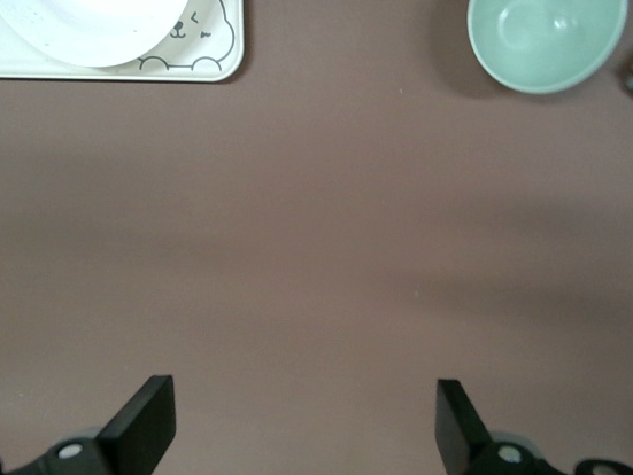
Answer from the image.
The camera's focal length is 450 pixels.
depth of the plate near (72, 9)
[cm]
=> 44.6 centimetres
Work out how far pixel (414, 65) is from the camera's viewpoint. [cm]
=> 41.7 centimetres
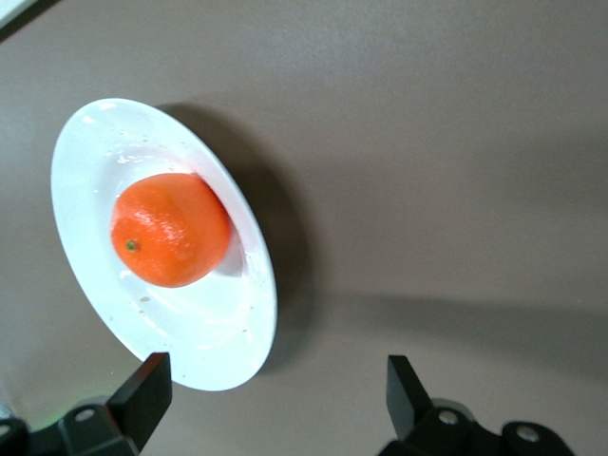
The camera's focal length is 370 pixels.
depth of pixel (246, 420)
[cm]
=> 33.8 centimetres
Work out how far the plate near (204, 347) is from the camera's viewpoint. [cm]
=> 29.8 centimetres
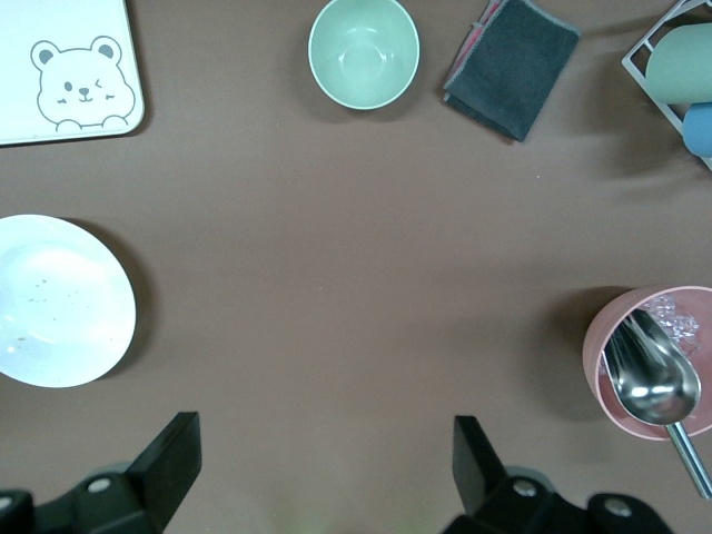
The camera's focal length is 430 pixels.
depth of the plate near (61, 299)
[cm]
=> 56.0 centimetres
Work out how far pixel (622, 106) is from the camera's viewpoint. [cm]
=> 53.1 centimetres
